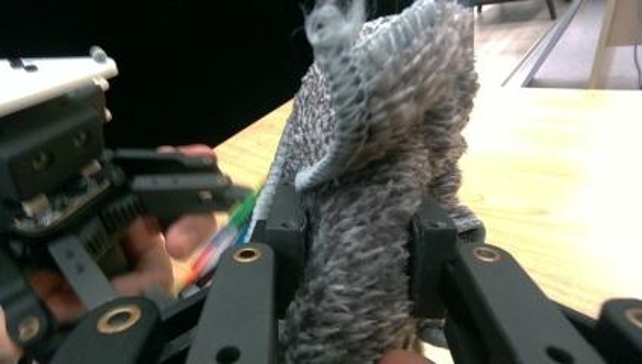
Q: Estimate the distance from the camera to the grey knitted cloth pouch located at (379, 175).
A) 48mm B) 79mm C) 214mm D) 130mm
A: B
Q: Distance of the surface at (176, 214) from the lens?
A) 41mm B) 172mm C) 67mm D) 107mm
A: B
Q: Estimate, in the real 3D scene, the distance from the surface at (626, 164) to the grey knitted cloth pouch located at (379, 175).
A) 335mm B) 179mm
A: A
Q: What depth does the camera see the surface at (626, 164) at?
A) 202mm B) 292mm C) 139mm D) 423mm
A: B
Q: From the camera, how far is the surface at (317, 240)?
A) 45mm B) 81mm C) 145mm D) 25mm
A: B
